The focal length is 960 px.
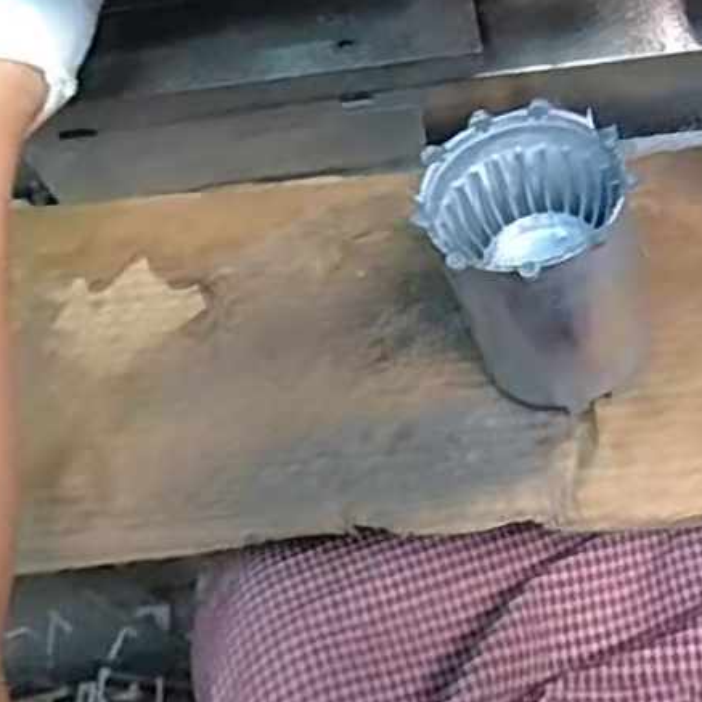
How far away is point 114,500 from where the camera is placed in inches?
19.91

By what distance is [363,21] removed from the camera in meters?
0.490

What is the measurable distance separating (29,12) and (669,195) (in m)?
0.342

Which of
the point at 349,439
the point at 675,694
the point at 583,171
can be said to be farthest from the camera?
the point at 675,694

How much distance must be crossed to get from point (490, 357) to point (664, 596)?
23.4 centimetres

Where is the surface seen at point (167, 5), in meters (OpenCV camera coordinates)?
(-0.096, -0.182, 0.506)

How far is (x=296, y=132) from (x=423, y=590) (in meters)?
0.309

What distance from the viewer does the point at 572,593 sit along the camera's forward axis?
24.76 inches

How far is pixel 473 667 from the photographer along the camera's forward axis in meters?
0.621

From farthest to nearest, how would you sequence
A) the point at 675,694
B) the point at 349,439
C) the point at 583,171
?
the point at 675,694
the point at 349,439
the point at 583,171

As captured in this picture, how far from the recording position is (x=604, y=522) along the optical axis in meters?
0.470

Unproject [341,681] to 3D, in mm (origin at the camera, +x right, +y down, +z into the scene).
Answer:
(-1, 194, 636)

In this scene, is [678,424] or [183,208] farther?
[183,208]

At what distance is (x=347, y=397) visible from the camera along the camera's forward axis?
514mm

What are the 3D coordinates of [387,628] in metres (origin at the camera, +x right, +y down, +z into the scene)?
(0.028, 0.170, 0.651)

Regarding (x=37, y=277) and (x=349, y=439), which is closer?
(x=349, y=439)

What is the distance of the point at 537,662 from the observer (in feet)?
2.015

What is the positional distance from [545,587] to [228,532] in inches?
9.41

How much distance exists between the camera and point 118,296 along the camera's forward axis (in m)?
0.555

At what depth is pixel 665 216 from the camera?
523 millimetres

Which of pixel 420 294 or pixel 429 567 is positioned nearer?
pixel 420 294

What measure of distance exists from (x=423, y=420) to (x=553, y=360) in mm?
76

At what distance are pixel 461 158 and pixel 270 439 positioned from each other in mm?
172
